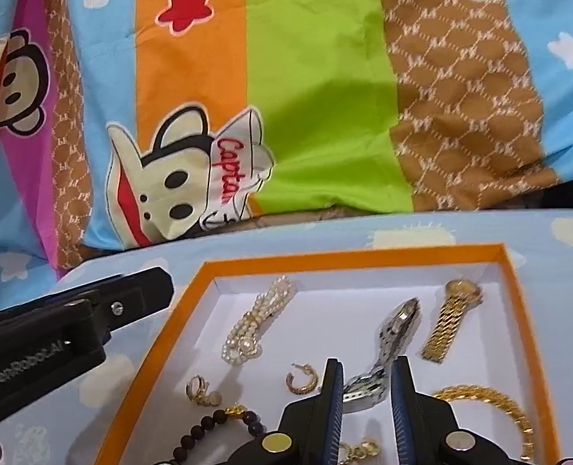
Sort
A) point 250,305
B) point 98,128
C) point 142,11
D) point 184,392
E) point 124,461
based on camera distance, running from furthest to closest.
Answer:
point 98,128
point 142,11
point 250,305
point 184,392
point 124,461

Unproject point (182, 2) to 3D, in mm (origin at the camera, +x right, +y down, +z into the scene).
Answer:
(-138, -275, 372)

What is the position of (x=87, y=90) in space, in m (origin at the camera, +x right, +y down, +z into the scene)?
(-0.263, -0.186, 0.406)

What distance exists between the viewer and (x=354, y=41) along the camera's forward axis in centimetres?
33.4

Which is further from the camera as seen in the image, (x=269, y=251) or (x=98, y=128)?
(x=98, y=128)

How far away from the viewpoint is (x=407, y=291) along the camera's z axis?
225 millimetres

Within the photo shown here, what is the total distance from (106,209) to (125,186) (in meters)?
0.049

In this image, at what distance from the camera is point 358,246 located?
0.919ft

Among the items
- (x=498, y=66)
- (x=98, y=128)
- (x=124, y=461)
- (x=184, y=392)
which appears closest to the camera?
(x=124, y=461)

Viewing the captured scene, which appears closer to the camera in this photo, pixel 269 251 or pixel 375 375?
pixel 375 375

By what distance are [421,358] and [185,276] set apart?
21.2 centimetres

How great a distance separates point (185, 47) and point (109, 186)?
182mm

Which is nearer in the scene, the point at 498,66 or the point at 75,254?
the point at 498,66

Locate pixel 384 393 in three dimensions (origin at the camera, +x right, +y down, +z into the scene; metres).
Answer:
(0.047, 0.080, 0.168)

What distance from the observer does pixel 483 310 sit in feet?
0.631

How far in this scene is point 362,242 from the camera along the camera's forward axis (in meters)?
0.284

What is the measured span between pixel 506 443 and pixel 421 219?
0.665ft

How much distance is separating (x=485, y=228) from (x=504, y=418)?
165 mm

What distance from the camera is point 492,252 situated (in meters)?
0.201

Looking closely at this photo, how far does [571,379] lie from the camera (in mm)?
135

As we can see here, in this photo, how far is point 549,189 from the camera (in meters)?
0.283

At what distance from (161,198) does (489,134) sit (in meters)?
0.336

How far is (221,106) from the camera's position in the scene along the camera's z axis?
14.80 inches
